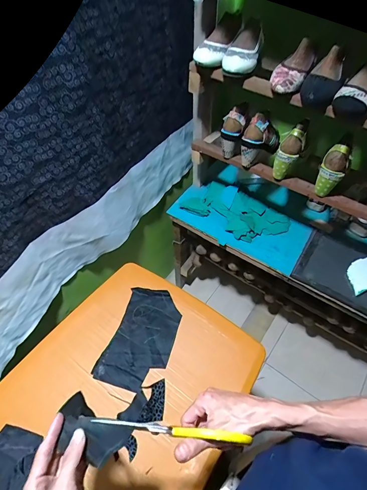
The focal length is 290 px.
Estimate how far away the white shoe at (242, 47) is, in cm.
77.2
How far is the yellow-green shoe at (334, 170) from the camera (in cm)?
78.9
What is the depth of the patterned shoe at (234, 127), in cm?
87.9
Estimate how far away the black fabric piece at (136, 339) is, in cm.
74.6
